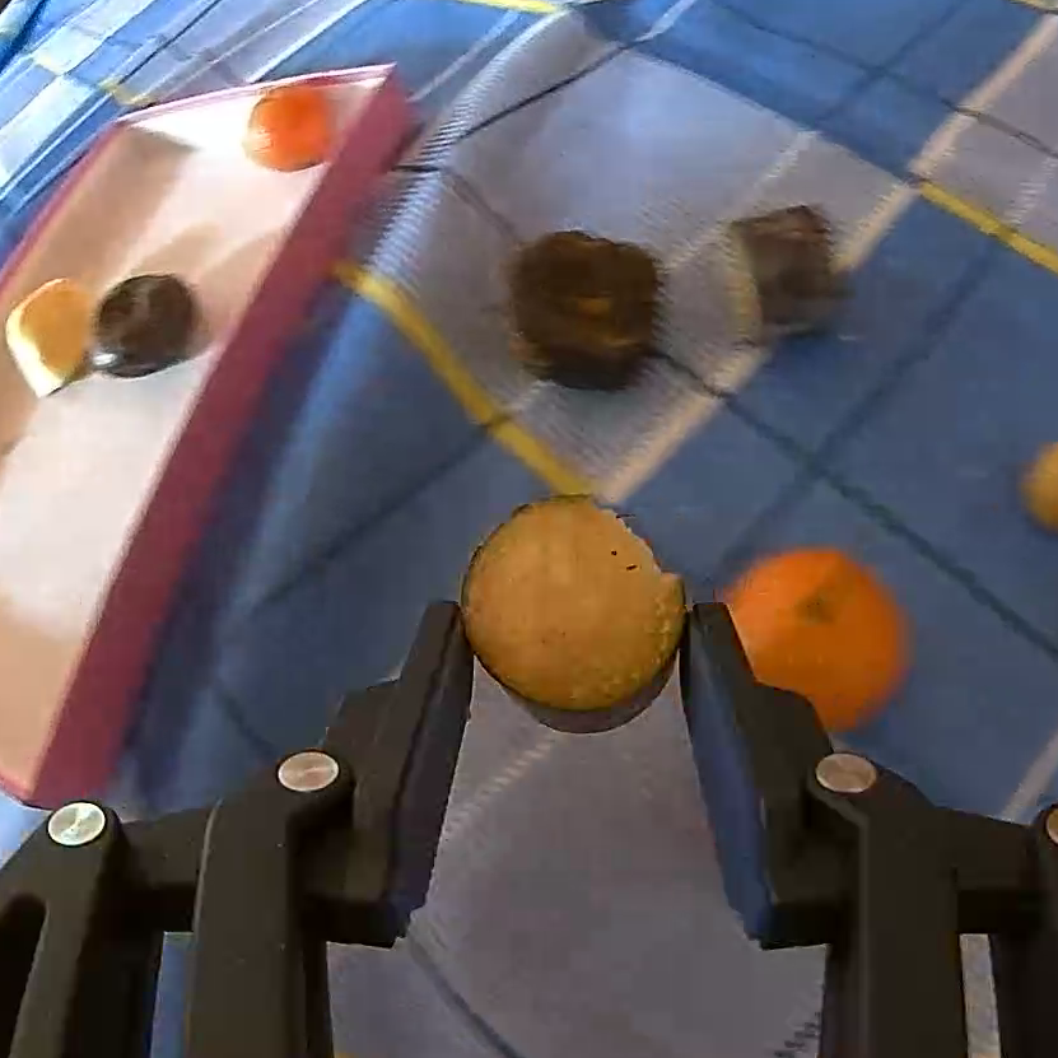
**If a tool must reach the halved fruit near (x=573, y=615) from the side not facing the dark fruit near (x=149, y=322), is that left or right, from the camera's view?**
Right

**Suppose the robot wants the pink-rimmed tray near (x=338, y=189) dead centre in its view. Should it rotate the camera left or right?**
Left

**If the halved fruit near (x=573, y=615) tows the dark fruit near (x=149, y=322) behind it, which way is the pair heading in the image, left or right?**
Right

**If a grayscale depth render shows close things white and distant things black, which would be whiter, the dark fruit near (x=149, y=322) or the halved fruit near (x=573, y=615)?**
The halved fruit

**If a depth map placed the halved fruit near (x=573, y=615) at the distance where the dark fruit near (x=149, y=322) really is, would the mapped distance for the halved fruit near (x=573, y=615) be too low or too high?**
Too high

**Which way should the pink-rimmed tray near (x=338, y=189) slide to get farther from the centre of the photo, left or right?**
Left

